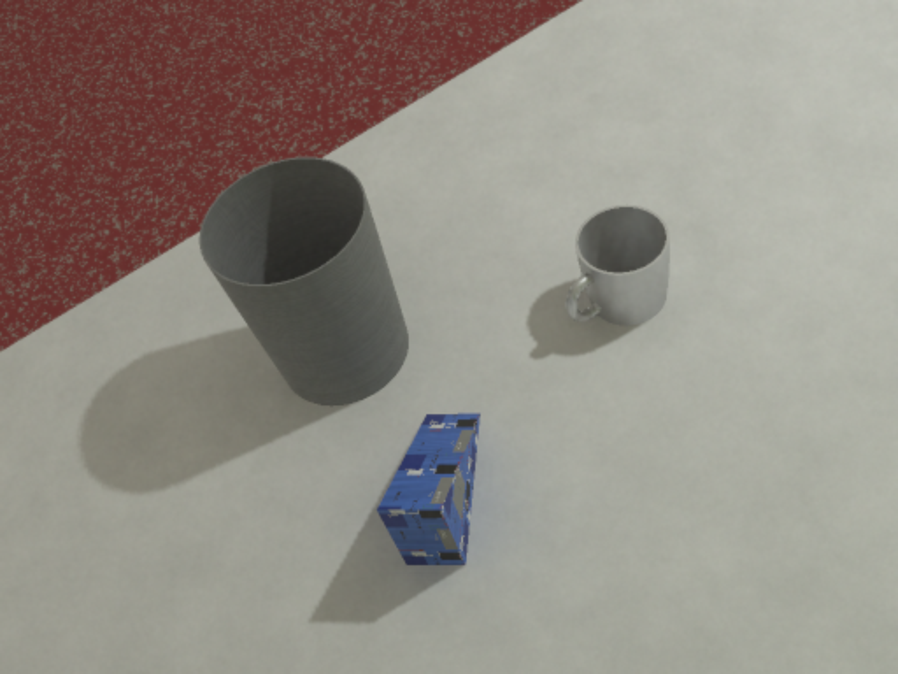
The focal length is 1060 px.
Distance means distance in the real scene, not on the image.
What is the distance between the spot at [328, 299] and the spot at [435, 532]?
about 19.6cm
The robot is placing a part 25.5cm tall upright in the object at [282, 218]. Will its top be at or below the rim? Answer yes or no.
no
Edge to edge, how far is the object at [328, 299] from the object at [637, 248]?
about 14.5cm
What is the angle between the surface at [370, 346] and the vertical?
about 3°
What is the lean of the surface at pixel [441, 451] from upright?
about 57°
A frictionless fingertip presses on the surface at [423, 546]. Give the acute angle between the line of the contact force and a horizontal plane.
about 0°
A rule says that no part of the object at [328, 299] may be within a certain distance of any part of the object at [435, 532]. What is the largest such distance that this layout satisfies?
about 5.1cm
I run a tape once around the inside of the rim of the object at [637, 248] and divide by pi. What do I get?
about 7.3cm
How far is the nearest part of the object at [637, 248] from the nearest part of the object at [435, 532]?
about 11.1cm
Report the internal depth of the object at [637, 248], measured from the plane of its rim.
about 7.3cm
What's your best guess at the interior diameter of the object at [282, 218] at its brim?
about 13.3cm
